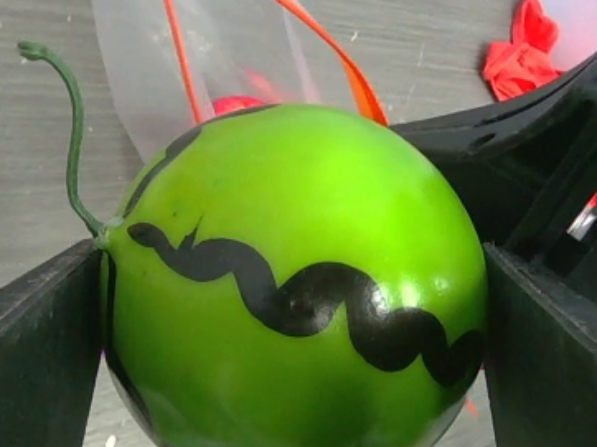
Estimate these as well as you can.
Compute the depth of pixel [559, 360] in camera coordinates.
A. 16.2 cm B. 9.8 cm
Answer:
B
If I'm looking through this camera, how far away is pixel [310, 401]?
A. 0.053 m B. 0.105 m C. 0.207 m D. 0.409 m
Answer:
B
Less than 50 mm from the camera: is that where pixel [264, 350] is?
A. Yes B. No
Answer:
B
